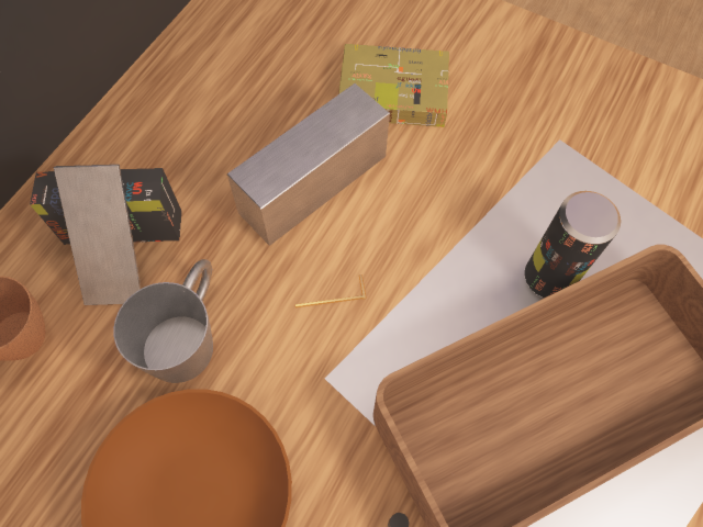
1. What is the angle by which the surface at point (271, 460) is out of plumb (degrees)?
Approximately 44°
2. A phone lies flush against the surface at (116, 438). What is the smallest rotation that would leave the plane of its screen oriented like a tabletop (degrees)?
Approximately 56°
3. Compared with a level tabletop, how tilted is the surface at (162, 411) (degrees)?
Approximately 51°
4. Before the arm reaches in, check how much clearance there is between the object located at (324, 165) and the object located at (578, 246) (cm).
Approximately 19.9 cm
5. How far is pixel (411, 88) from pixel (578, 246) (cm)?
Approximately 29.8 cm
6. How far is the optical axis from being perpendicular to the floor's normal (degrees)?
Approximately 65°
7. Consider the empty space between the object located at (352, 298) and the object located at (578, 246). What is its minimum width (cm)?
Approximately 16.7 cm
